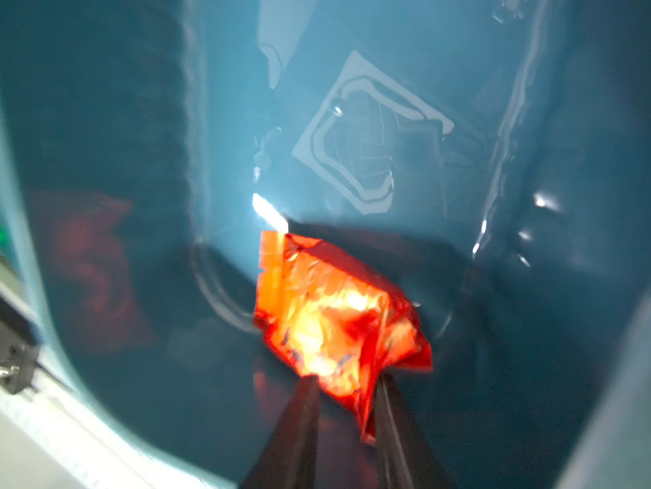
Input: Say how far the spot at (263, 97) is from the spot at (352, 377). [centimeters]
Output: around 11.4 centimeters
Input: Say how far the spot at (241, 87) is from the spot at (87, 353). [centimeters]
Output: around 12.0 centimeters
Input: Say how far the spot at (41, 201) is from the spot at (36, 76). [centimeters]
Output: around 3.5 centimeters
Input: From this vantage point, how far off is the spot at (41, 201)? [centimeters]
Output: around 9.2 centimeters
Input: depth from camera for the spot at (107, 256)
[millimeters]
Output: around 115 millimeters
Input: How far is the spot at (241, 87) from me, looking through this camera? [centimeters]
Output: around 12.5 centimeters
